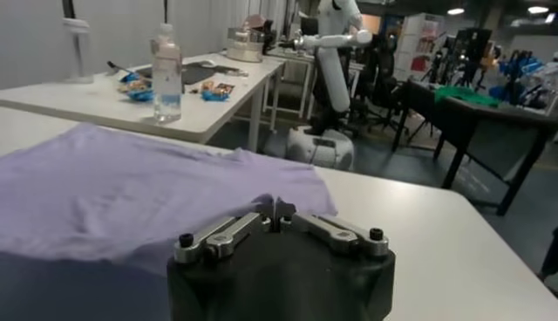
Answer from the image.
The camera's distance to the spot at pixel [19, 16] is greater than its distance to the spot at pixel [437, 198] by 0.94m.
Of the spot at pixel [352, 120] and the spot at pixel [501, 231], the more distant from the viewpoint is the spot at pixel [352, 120].
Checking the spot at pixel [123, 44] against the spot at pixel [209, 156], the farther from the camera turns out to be the spot at pixel [123, 44].
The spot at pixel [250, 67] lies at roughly 1.95m from the camera.
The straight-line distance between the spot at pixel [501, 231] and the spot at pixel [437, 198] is 1.89m.
